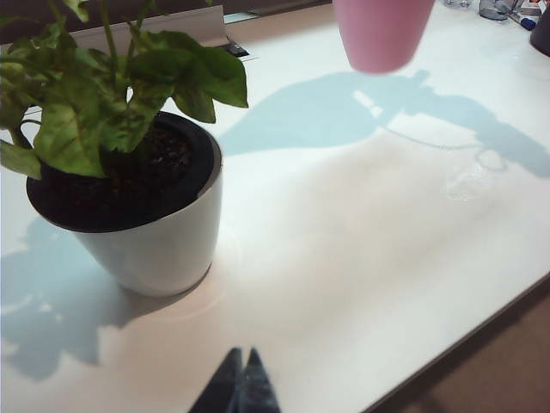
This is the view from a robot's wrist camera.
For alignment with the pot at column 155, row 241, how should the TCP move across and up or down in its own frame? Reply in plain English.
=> Move 82 millimeters to the left and 75 millimeters down.
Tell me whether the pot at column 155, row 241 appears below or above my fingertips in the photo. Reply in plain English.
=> In the photo, the pot at column 155, row 241 is above the fingertips.
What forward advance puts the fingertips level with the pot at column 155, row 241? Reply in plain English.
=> 164 millimeters ahead.
